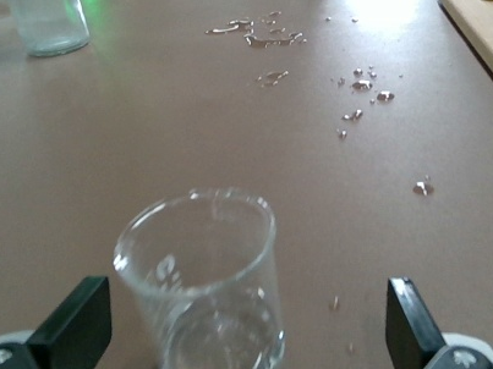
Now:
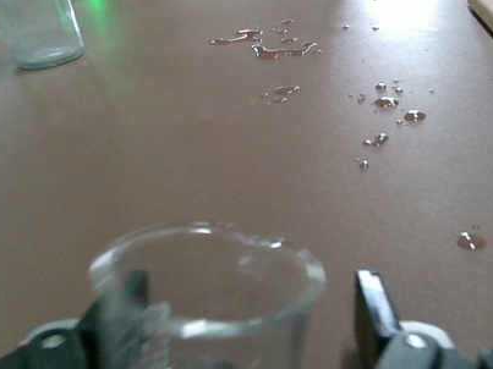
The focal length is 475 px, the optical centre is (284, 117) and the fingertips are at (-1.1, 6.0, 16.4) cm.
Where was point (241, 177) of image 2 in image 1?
[241, 148]
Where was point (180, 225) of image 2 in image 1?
[188, 193]
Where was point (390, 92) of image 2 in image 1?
[366, 76]
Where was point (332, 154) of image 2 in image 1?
[316, 127]
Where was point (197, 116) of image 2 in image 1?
[199, 98]
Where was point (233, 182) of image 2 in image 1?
[234, 152]
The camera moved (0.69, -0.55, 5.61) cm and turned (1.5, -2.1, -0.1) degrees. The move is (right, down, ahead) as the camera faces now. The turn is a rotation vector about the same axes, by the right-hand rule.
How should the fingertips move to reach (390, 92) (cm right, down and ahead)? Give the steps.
Match in image 1: (366, 76)
Lens distortion: small
Without the rotation = (366, 76) rotated by (-1.5, 2.1, 0.1) degrees = (384, 88)
Shift in x = 384 - 390 = -6 px, too small to triangulate
Depth by eye ~ 33.6 cm
Right of the camera = (x - centre x) * depth / focal length = (390 - 284) * 33.6 / 475 = 7.5 cm
Down from the camera = (y - centre y) * depth / focal length = (92 - 117) * 33.6 / 475 = -1.8 cm
Offset = (right, down, depth) - fingertips = (7.5, -1.8, 33.6) - (-1.1, 6.0, 16.4) = (8.6, -7.8, 17.2) cm
Is that point where the fingertips would close? no
